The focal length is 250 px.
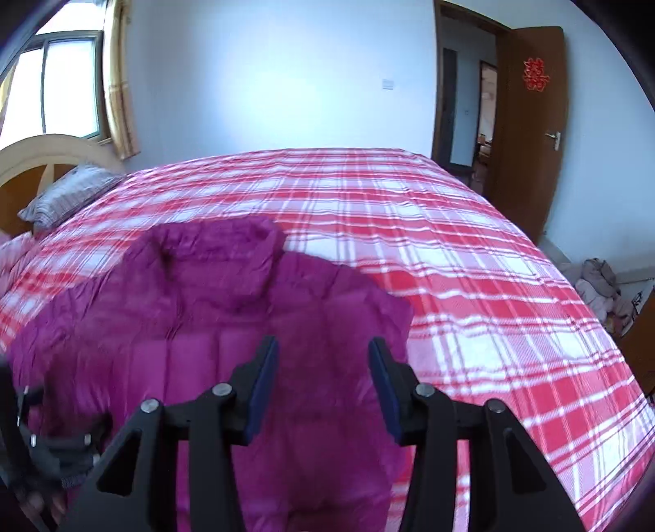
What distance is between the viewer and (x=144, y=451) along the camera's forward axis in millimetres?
44

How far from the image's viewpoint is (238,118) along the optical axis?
5.723 ft

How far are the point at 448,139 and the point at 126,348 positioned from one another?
4317 mm

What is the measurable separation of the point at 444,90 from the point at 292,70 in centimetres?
263.4

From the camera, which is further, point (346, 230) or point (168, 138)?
point (168, 138)

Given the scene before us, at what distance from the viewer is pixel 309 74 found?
4.994 feet

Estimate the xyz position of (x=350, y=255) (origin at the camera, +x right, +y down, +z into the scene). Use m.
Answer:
(0.046, -0.036, 0.359)

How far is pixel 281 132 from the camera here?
1842 mm

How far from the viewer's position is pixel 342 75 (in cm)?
152.6

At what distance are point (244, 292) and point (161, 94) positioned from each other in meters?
2.552

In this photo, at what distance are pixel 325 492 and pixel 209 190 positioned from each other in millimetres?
735

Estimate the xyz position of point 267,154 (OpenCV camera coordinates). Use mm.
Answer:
(-240, -591, 1050)

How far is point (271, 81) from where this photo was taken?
1.557 m

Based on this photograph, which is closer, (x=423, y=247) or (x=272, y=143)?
(x=423, y=247)

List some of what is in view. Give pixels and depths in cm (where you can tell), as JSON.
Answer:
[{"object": "jacket", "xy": [205, 311], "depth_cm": 26.0}, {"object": "open brown door", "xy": [528, 123]}]

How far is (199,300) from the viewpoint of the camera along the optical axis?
0.275 m

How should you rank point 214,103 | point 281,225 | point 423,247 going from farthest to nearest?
point 214,103, point 281,225, point 423,247

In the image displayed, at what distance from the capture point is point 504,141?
1.648m
